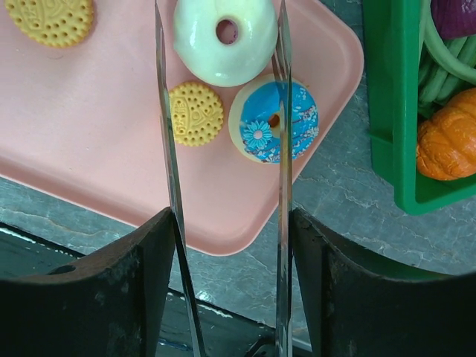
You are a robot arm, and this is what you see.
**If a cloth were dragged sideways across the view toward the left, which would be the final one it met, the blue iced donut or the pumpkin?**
the blue iced donut

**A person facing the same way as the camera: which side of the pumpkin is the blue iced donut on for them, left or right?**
left

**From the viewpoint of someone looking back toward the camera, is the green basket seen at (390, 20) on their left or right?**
left

